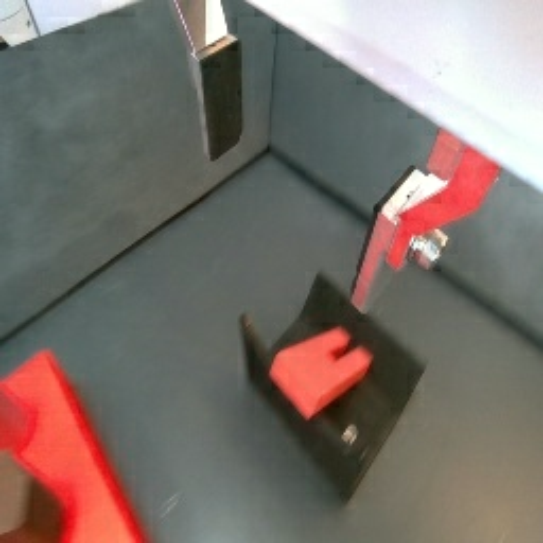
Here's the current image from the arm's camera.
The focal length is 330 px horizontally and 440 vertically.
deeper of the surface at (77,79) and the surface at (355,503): The surface at (77,79).
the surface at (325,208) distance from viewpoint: 45.3 cm.
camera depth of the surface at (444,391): 30.9 cm.
